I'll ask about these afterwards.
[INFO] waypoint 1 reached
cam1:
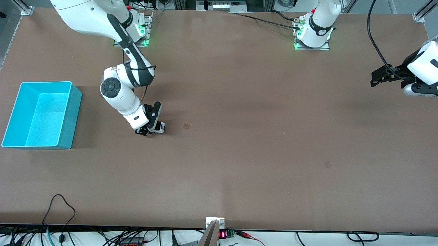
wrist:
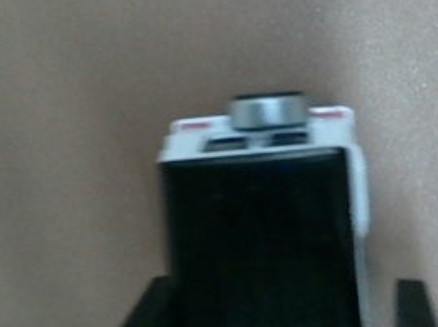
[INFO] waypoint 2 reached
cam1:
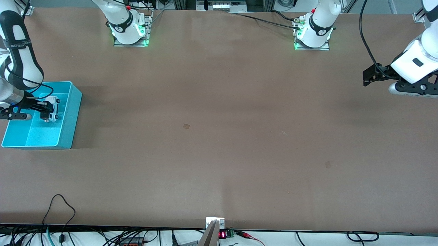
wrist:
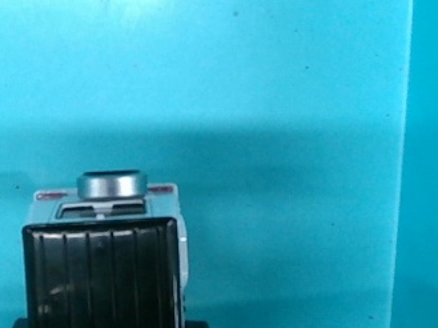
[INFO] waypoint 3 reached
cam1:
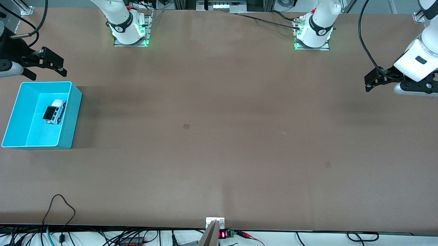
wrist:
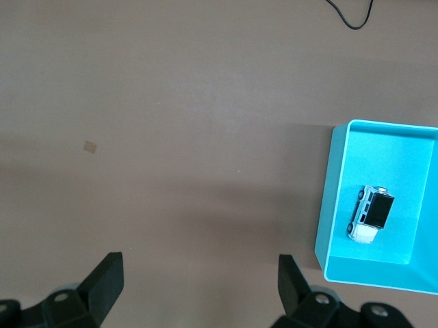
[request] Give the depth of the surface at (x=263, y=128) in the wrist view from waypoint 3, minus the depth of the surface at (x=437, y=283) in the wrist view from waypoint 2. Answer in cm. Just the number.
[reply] 37.1
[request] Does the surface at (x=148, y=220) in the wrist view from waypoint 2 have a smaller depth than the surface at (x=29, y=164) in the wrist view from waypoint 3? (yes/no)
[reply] yes
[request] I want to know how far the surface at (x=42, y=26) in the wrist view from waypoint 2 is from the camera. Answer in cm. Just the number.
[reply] 19.5
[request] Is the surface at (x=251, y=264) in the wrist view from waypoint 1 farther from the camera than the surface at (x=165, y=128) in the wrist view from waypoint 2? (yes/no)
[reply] no
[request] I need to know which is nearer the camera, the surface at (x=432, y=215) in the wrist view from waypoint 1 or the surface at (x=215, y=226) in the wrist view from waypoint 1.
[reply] surface at (x=215, y=226) in the wrist view from waypoint 1
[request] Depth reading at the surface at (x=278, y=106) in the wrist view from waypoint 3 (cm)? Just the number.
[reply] 58.5
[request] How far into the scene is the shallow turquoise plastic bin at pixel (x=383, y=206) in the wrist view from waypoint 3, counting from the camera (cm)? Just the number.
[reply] 54.3
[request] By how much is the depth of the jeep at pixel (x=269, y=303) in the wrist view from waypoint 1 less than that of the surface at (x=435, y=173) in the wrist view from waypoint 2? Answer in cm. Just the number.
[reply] 7.3
